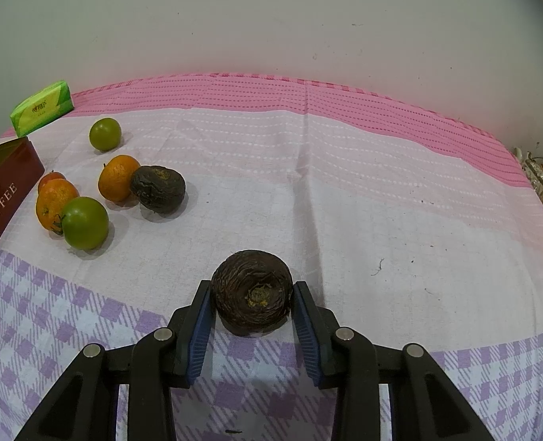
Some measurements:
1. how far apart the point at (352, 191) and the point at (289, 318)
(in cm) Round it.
11 cm
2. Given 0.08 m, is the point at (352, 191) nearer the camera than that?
no
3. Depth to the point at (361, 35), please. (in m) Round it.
0.29 m
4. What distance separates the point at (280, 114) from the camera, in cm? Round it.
26 cm
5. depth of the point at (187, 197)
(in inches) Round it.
7 in
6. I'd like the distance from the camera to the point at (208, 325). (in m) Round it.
0.09 m
